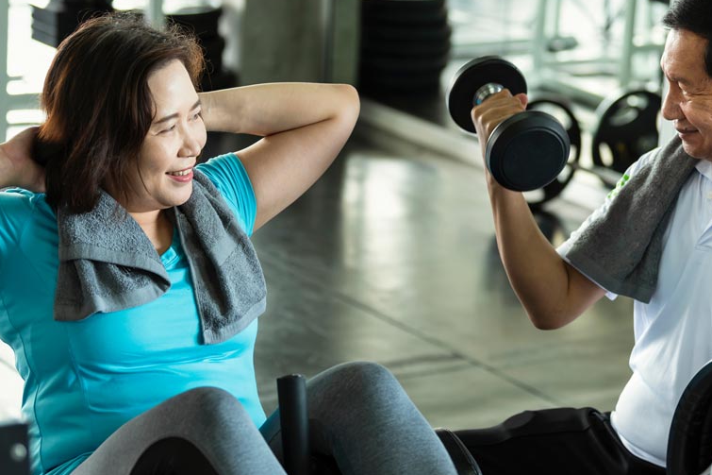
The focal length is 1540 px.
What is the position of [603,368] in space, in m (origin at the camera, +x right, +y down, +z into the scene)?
(0.55, 0.29, 3.44)

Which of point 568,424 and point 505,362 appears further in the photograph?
point 505,362

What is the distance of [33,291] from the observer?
1846mm

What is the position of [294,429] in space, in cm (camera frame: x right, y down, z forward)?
(-7, 22, 176)

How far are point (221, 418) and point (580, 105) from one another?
423 cm

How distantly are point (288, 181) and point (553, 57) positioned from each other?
4007 mm

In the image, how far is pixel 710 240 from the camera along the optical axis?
6.48 feet

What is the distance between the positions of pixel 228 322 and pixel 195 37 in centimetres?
41

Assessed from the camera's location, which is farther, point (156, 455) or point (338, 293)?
point (338, 293)

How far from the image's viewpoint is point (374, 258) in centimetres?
414

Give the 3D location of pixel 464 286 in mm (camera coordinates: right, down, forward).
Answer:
(279, 126, 3958)

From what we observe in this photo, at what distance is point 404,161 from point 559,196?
66cm

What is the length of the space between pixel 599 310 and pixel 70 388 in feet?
7.24

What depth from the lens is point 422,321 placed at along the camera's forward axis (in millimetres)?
3697

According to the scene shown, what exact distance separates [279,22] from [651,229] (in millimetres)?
3734

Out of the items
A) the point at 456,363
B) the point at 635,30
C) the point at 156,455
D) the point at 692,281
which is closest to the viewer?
the point at 156,455

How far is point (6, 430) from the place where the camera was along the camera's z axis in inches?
46.5

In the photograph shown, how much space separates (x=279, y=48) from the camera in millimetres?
5644

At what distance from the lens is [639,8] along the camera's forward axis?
21.0 feet

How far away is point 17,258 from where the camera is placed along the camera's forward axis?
1844 mm

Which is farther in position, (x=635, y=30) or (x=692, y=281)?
(x=635, y=30)

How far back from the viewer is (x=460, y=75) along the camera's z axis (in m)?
2.07

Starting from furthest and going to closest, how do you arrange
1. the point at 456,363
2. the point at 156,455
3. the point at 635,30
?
the point at 635,30
the point at 456,363
the point at 156,455
